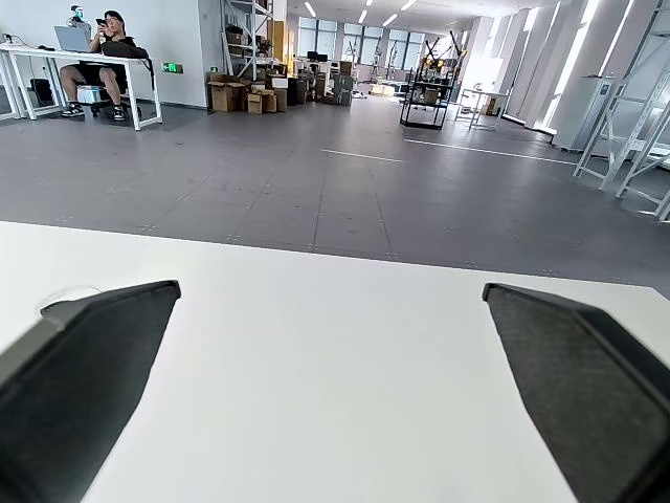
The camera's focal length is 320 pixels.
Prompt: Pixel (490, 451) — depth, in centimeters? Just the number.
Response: 22.9

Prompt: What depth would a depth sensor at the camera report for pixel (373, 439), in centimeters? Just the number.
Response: 22.6

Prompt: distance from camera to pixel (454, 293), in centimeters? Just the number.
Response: 39.4

